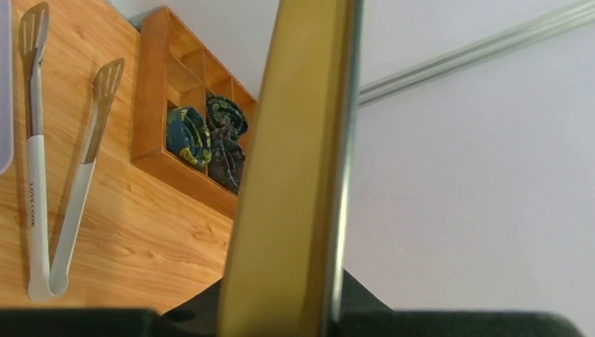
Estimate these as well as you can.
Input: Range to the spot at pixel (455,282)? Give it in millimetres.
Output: roughly 645 mm
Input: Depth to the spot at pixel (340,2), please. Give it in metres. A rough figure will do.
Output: roughly 0.07 m
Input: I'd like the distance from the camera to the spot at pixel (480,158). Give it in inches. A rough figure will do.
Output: roughly 28 in
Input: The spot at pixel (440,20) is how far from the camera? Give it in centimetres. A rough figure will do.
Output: roughly 73 cm
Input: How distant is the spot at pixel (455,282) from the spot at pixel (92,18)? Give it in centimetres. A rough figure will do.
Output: roughly 64 cm
